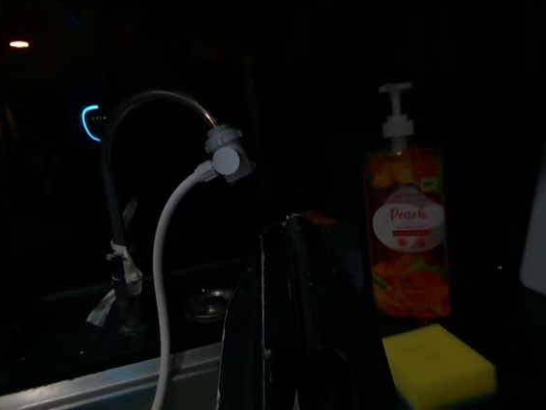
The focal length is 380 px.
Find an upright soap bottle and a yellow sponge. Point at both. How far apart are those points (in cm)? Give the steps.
Upright soap bottle: at (408, 226), depth ~ 43.3 cm
Yellow sponge: at (438, 362), depth ~ 33.2 cm
Offset in the image plane ~ 10.5 cm
Depth offset = 43.3 - 33.2 = 10.1 cm
Total distance = sqrt(offset in the image plane**2 + depth offset**2) = sqrt(10.5**2 + 10.1**2) = 14.6 cm
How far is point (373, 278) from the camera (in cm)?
46.7
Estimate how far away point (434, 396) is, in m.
0.311
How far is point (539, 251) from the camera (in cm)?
47.3
